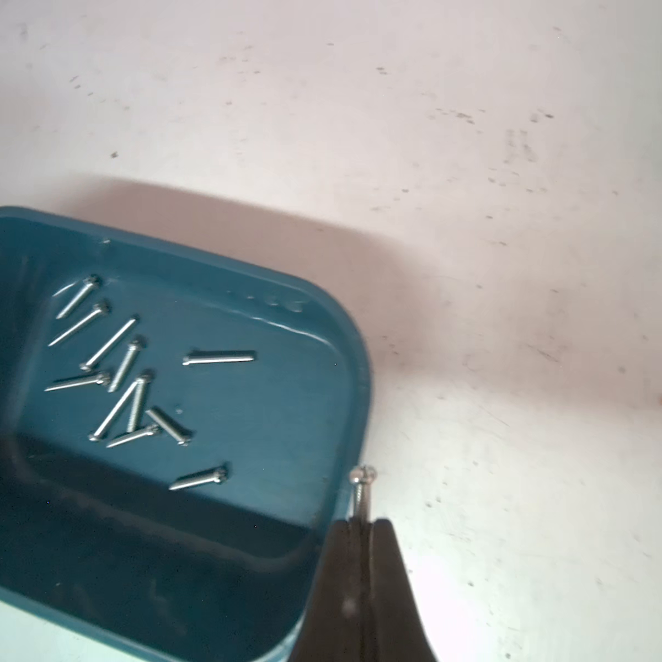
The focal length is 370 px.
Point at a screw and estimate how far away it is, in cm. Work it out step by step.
Pixel: (90, 283)
Opposite edges: (55, 316), (97, 276)
Size in the image = sqrt((97 - 55)**2 + (316 - 276)**2) = 58 px
Real size ~ 3.8 cm
Depth = focal length * real size / size in the image = 370 * 3.8 / 58 = 24.2 cm
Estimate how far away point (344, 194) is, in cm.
25.0
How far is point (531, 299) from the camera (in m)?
0.231
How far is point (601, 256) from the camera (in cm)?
23.2
